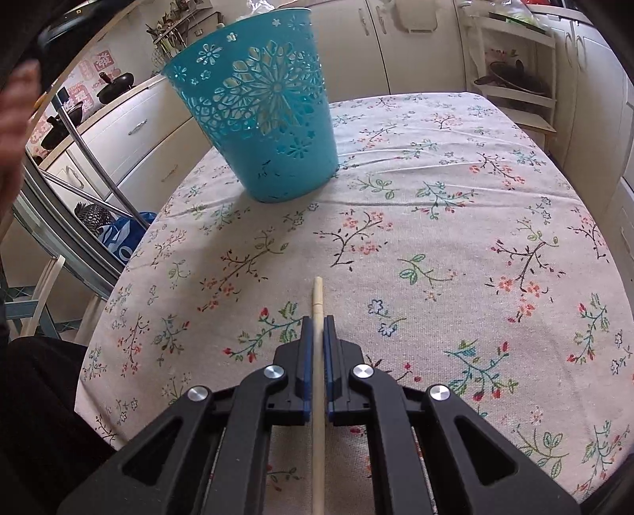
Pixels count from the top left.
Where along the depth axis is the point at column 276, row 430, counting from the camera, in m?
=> 0.102 m
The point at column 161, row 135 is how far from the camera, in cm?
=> 99.3 cm
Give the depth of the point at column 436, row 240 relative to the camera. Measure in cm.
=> 14.4 cm
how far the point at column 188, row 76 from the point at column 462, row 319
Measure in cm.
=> 23.0 cm
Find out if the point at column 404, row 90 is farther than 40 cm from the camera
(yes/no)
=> Yes
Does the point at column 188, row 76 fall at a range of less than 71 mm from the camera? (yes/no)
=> No
